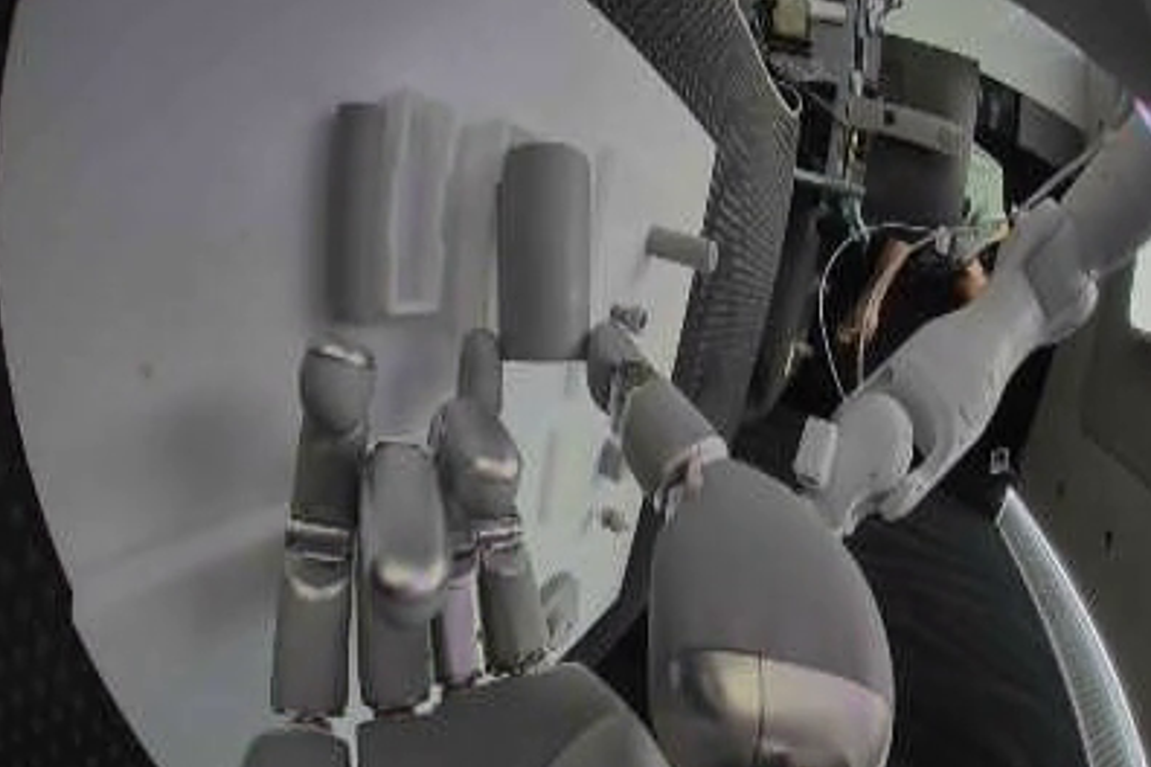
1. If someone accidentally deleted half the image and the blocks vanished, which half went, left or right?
Left
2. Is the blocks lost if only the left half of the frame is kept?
No
